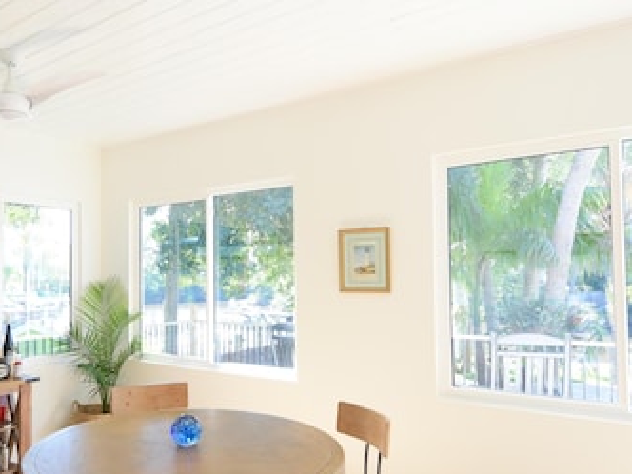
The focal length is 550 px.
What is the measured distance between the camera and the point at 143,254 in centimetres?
460

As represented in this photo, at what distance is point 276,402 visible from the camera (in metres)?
3.78

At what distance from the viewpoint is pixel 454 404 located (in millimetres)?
3210

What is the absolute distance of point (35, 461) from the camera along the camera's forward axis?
1714mm

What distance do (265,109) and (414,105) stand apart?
109cm

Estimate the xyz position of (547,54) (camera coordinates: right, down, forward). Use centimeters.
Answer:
(115, -93, 309)

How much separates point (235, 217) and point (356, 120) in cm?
121

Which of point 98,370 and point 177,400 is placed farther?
point 98,370

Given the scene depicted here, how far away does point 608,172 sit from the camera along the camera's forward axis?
3041mm

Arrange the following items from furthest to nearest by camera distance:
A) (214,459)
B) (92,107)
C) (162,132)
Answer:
(162,132) → (92,107) → (214,459)

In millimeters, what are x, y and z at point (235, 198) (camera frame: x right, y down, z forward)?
(-649, -292, 4189)

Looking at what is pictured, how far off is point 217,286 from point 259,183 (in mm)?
894

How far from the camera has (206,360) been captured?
13.9 ft

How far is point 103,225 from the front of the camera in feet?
15.6

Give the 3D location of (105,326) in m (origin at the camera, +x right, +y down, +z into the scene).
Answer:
(-1.78, 0.76, 4.35)

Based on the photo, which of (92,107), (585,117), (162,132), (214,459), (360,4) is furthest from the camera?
(162,132)

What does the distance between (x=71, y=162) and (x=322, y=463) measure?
3.68 meters

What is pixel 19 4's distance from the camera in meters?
2.19

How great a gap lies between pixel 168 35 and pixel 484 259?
83.5 inches

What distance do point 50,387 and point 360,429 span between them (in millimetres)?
2954

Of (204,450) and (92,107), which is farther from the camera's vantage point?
(92,107)

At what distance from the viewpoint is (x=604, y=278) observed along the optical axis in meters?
3.03
